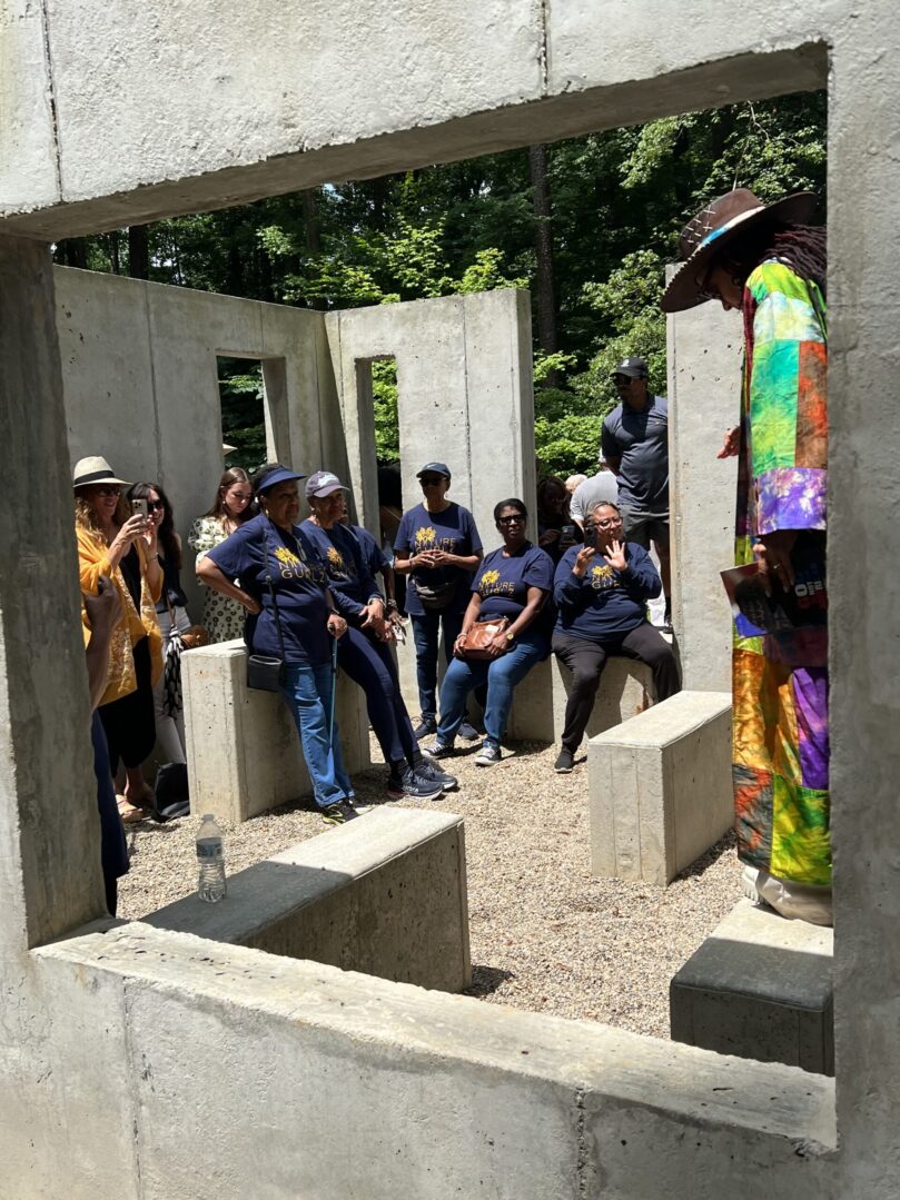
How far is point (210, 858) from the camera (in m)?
3.514
